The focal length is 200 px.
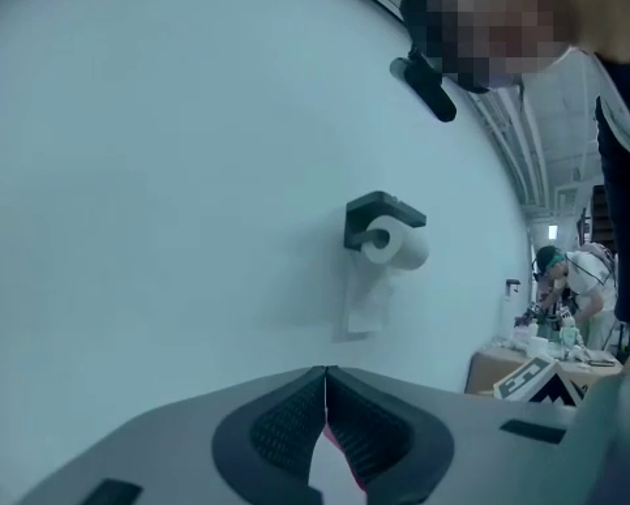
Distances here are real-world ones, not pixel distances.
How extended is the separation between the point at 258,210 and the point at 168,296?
0.20 metres

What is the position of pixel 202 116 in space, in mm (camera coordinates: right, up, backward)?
(-202, 248, -297)

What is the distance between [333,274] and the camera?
1.284ft

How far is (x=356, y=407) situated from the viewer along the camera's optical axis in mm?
70

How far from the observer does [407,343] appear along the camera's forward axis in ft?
1.59

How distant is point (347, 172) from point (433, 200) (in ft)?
1.28

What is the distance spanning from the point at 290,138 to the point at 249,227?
20.7 centimetres

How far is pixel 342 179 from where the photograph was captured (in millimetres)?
430

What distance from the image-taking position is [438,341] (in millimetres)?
570

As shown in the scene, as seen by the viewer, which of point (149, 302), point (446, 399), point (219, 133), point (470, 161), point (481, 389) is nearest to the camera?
point (446, 399)

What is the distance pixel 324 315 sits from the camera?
1.216ft

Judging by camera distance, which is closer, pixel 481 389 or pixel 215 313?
pixel 215 313

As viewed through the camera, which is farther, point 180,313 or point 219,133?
point 219,133

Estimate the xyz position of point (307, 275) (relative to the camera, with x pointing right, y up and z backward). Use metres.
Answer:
(-0.015, -0.044, -0.364)

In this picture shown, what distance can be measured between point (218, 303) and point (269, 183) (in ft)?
0.73

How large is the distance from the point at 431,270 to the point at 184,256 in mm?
645

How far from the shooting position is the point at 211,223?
11.58 inches

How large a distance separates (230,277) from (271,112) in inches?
13.29

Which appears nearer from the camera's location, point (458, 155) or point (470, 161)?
point (458, 155)

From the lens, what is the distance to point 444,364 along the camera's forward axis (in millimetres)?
586

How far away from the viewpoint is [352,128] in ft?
1.54

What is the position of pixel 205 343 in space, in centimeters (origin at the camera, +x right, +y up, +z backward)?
(-17.2, -13.9, -26.6)

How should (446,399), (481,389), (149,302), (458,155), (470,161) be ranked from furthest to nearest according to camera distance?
1. (470,161)
2. (458,155)
3. (481,389)
4. (149,302)
5. (446,399)
